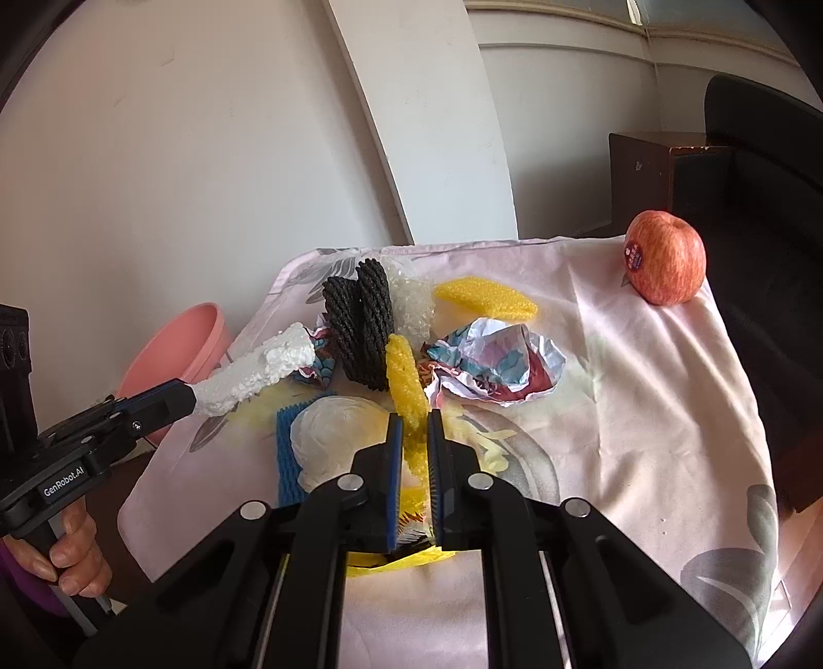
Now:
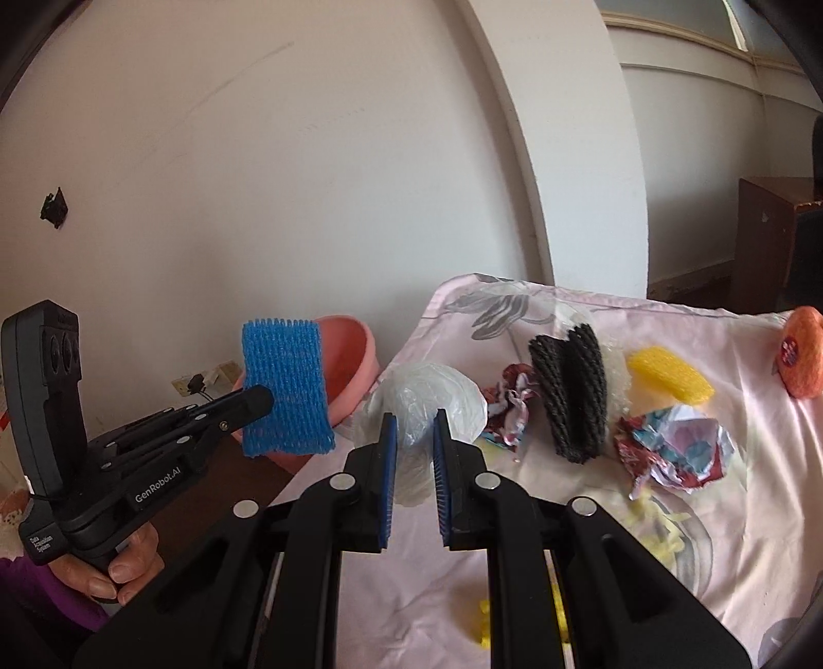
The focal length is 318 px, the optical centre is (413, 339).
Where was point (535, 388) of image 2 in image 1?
[331, 325]
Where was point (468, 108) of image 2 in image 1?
[326, 102]
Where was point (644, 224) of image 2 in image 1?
[507, 189]
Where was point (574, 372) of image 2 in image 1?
[359, 302]
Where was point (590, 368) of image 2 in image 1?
[369, 294]
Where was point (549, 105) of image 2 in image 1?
[398, 87]
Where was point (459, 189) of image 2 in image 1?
[319, 179]
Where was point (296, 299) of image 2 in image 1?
[183, 304]
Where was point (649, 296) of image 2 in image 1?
hidden
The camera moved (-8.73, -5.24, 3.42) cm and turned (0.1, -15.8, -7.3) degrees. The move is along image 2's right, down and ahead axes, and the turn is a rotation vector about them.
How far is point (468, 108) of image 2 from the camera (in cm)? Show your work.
In image 1: (326, 102)
Lens distortion: too large to triangulate
Estimated depth ≈ 53.5 cm
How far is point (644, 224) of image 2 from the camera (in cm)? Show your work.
In image 1: (507, 189)
Lens distortion: too large to triangulate
Estimated depth ≈ 55.1 cm
